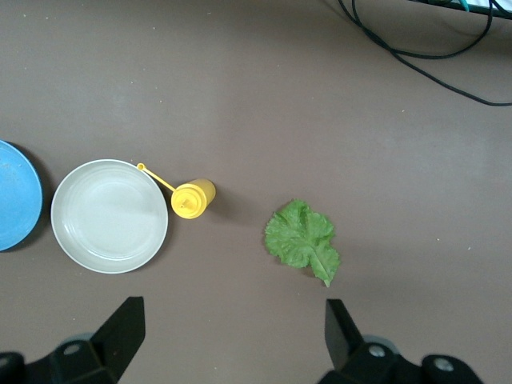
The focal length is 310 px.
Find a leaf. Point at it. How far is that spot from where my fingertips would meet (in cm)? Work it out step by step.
Where the fingertips would meet: at (237, 305), depth ~ 16.4 cm
Leaf: at (299, 234), depth ~ 55.9 cm
Ahead = object depth - fingertip depth = 55.9 - 16.4 = 39.5 cm
Right of the fingertips ~ 8.6 cm
Down from the fingertips ~ 1.4 cm
Distance = sqrt(ahead**2 + right**2 + down**2) = sqrt(39.5**2 + 8.6**2 + 1.4**2) = 40.4 cm
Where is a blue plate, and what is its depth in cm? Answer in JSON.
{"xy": [20, 184], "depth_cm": 53.1}
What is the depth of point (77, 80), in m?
0.53
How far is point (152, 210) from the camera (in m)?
0.55
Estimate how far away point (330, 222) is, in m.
0.57
